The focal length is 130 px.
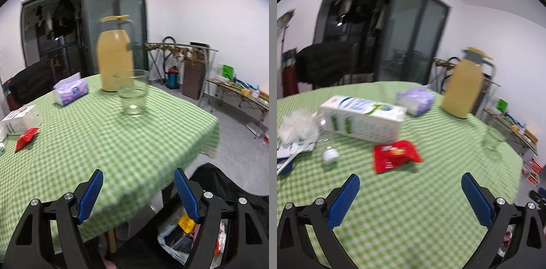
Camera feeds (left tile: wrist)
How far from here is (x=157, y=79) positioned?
8.976ft

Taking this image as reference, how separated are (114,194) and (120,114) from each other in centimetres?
21.3

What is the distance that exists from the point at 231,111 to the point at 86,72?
363.1 cm

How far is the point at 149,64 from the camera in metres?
2.48

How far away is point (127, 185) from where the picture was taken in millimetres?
176

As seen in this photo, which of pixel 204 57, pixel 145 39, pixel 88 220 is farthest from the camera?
pixel 145 39

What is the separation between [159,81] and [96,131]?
281.7cm

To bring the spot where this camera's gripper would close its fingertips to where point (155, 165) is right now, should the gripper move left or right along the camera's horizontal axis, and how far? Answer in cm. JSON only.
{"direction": "right", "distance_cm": 2.8}

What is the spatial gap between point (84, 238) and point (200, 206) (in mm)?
191

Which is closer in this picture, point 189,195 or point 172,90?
point 189,195

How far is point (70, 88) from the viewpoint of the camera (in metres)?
0.41

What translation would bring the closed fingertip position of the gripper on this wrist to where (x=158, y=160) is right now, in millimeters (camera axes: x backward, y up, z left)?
(-79, -4, -34)

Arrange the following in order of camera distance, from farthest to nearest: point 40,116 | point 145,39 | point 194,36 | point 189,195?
point 145,39
point 194,36
point 40,116
point 189,195

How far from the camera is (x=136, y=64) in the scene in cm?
235.0

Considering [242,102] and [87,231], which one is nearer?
[87,231]

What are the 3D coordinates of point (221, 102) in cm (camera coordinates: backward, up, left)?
(-181.2, 57.5, -151.1)

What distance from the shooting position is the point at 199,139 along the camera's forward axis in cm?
24.5

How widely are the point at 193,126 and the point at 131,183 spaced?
7.32 inches

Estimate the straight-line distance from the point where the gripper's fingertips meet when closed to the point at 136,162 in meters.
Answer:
0.08

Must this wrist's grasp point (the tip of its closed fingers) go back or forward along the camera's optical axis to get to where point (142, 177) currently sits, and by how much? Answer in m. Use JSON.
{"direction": "forward", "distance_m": 0.057}

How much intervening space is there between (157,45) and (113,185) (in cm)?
227.3

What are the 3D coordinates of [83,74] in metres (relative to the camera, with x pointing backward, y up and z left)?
(-3.164, 1.714, 1.481)

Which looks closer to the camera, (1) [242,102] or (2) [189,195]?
(2) [189,195]

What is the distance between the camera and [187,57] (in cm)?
150.7

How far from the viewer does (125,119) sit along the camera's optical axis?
309mm

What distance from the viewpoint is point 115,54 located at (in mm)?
382

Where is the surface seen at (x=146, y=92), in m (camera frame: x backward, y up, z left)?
(-0.290, 0.098, -0.027)
